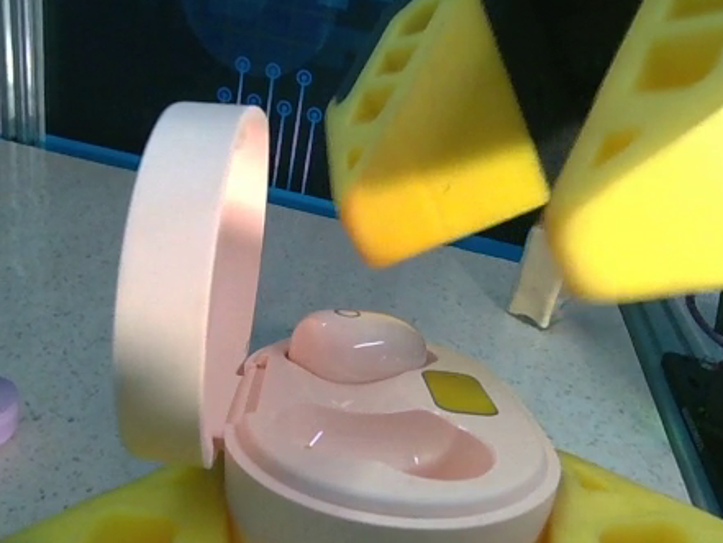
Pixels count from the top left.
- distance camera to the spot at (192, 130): 69 millimetres.
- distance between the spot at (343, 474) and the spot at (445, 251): 610 millimetres.
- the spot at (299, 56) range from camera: 710 millimetres.
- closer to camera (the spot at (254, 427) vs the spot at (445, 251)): The spot at (254, 427).
